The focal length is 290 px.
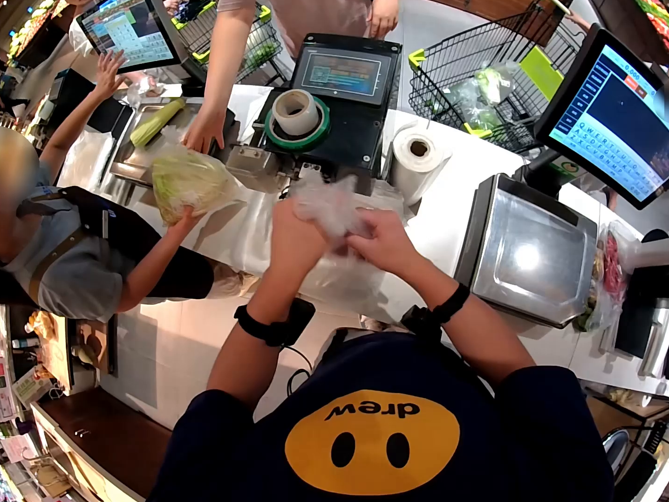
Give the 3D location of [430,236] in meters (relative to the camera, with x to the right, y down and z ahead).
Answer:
(0.267, -0.040, 0.765)

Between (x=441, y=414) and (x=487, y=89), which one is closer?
(x=441, y=414)

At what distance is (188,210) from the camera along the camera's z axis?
0.639 metres

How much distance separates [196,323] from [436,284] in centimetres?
161.3

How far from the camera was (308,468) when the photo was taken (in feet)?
0.638

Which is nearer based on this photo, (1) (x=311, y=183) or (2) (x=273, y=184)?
(1) (x=311, y=183)

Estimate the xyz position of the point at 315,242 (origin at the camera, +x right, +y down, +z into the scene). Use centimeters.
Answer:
(-2.2, -1.0, 33.1)

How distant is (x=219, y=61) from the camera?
0.515 m

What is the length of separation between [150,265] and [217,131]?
38.3 centimetres

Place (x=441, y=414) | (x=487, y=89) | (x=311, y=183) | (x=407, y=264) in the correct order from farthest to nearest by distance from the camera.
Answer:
1. (x=487, y=89)
2. (x=407, y=264)
3. (x=311, y=183)
4. (x=441, y=414)

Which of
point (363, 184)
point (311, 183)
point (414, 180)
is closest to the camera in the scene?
point (311, 183)

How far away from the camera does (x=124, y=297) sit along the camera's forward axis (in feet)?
1.907

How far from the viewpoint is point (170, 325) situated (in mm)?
1584

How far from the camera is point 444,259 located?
0.738 m

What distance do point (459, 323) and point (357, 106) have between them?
34.3cm

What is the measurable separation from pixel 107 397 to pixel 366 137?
8.245 feet

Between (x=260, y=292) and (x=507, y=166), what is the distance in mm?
785

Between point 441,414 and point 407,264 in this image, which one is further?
point 407,264

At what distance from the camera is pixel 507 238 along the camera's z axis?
0.575 metres

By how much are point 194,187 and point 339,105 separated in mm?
400

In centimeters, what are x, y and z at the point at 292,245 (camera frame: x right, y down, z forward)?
(-4.9, -0.7, 33.0)

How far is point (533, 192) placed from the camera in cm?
65.4

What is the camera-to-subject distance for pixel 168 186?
0.577 m
